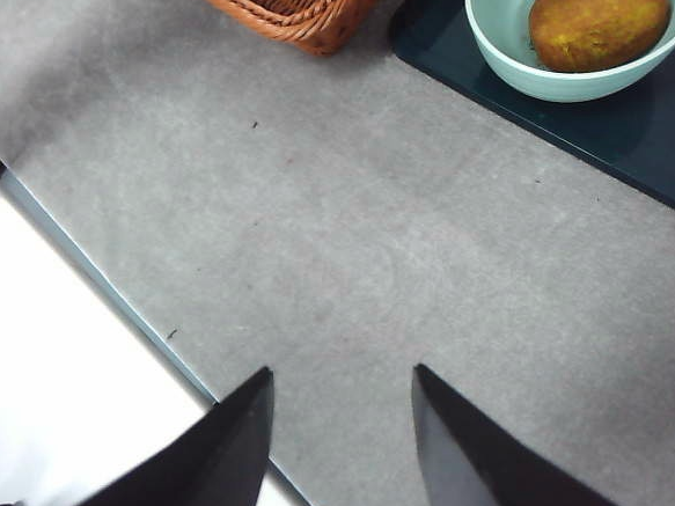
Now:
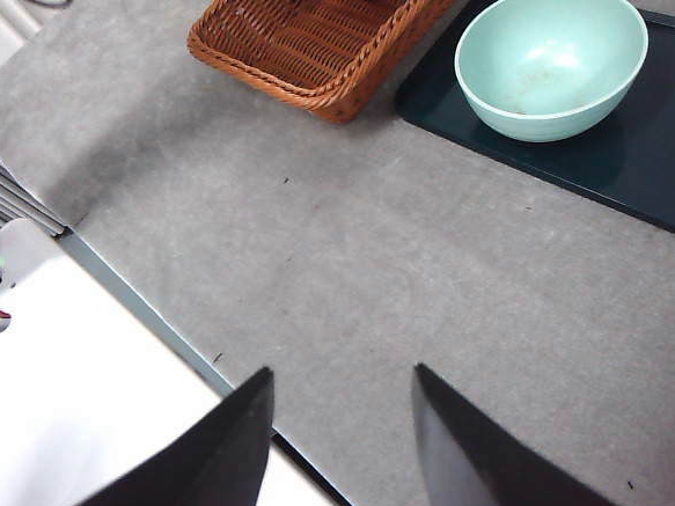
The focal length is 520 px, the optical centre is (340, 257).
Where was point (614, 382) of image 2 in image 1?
[617, 397]
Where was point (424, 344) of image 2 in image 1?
[405, 336]
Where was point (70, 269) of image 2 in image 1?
[4, 215]
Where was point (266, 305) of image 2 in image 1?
[228, 276]
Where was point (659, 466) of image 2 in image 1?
[657, 495]
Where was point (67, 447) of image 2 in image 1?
[6, 423]
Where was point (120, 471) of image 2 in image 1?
[64, 455]
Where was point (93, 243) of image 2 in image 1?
[31, 186]
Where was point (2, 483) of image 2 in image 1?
out of view
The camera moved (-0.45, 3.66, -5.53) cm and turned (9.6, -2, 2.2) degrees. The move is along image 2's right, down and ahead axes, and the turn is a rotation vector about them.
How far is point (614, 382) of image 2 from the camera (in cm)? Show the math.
Match in image 1: (617, 397)
Lens distortion: small
Without the rotation = (617, 397) rotated by (-9.6, 2, -2.2) degrees = (666, 488)
Shift in y = 488 - 382 = 106 px
Pixels from centre = 488 - 257 = 231 px
Depth = (focal length · move down - pixels from centre · move ahead) / shift = (520 · 3.66 - 231 · (-5.53)) / 106 = (1903.2 - (-1277.43)) / 106 = 3180.63 / 106 = 30.0 cm
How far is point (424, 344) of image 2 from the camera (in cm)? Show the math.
Match in image 1: (405, 336)
Lens distortion: small
Without the rotation = (405, 336) rotated by (-9.6, 2, -2.2) degrees = (431, 426)
Shift in y = 426 - 344 = 82 px
Pixels from centre = 426 - 257 = 169 px
Depth = (focal length · move down - pixels from centre · move ahead) / shift = (520 · 3.66 - 169 · (-5.53)) / 82 = (1903.2 - (-934.57)) / 82 = 2837.77 / 82 = 34.6 cm
